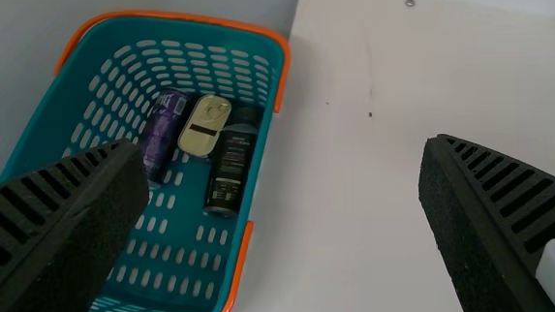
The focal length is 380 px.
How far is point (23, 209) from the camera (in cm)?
8.2
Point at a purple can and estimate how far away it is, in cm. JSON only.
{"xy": [158, 139], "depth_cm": 55.1}
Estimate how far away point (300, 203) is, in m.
0.434
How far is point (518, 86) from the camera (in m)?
0.513
